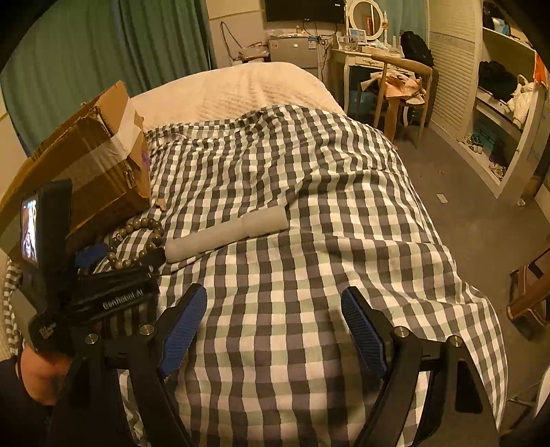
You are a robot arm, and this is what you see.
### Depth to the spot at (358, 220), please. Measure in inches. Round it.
7 in

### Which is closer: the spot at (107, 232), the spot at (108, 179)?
the spot at (108, 179)

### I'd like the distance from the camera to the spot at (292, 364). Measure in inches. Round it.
4 in

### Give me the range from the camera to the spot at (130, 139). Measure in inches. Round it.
8 in

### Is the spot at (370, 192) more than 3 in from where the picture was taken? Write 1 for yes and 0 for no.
1

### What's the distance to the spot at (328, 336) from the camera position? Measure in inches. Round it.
5 in

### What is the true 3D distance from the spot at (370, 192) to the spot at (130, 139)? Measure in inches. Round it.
11 in

